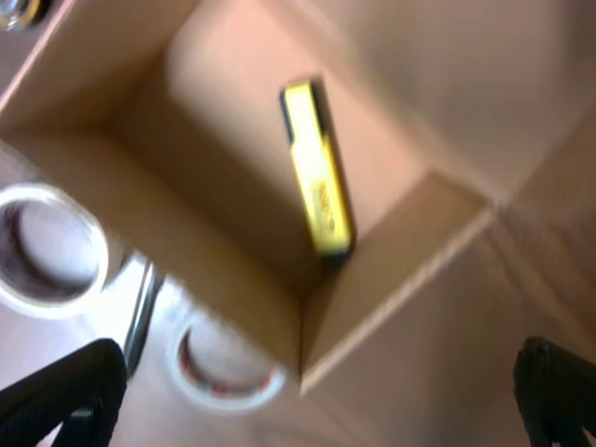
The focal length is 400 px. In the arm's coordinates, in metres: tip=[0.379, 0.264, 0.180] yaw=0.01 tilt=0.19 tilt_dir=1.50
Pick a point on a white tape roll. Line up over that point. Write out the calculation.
White tape roll: at (34, 225)
Where the gripper would land: (312, 209)
Gap right in the picture ~ -0.201 m
Gap up in the picture ~ -0.016 m
Picture right, in the arm's axes = (cos(yaw), sin(yaw)) = (cos(0.01), sin(0.01)) = (1.000, 0.010)
Picture up, in the arm's axes = (-sin(yaw), cos(yaw)) = (-0.010, 1.000)
Move = gap right * picture right + gap up * picture up = -0.201 * (1.000, 0.010) + (-0.016) * (-0.010, 1.000) = (-0.201, -0.018) m
New position = tip + move = (0.379, 0.264) + (-0.201, -0.018) = (0.178, 0.246) m
Distance to move = sqrt((-0.201)**2 + (-0.018)**2) = 0.202 m
Lined up to begin with (within 0.02 m)? 0.202 >= 0.02, so no
